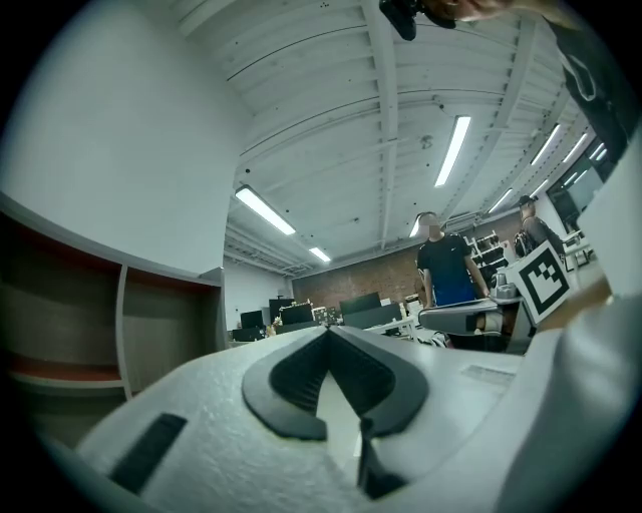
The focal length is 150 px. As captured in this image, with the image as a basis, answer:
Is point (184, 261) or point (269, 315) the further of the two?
point (269, 315)

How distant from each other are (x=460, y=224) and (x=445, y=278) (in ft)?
14.21

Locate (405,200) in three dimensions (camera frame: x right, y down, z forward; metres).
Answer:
(1.698, -1.115, 2.835)

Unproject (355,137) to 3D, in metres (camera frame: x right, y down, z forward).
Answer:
(0.371, -1.374, 1.504)

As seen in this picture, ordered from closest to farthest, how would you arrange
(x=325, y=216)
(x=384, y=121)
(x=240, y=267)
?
(x=384, y=121)
(x=325, y=216)
(x=240, y=267)

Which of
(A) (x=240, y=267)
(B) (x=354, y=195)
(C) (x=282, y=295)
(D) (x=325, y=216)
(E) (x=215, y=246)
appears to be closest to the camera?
(E) (x=215, y=246)

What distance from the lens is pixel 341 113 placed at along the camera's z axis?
121.9 centimetres

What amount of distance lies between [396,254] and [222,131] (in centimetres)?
475.7

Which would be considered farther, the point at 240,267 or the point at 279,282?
the point at 279,282

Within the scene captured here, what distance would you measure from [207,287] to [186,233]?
225 millimetres

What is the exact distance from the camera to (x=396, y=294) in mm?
4096

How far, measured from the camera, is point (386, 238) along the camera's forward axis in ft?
14.03

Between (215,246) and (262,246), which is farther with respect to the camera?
(262,246)

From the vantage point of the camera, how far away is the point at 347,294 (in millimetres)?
4374

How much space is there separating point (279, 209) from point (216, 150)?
1.88 metres

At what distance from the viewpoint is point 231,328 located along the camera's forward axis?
2765 mm

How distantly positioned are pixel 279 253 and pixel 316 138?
2819 millimetres

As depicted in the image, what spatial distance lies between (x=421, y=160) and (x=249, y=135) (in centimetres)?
239.2

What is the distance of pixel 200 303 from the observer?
385mm

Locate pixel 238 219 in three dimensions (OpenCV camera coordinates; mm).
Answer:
(-1480, -597, 2382)

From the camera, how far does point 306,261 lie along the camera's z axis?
14.380ft

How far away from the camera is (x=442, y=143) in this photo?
157.9cm

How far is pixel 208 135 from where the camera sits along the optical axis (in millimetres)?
540
